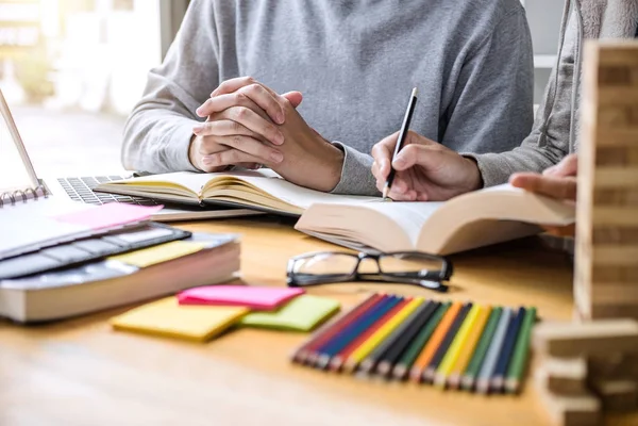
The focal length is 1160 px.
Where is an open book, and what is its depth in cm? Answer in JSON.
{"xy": [437, 220], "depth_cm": 100.2}
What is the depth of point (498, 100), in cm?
153.3
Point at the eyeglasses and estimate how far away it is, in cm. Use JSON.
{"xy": [362, 268], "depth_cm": 102.4}
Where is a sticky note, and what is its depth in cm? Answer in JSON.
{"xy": [179, 320], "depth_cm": 86.4}
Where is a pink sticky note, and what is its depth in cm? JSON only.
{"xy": [239, 296], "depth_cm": 89.3}
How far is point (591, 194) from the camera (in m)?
0.76
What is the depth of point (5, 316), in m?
0.88
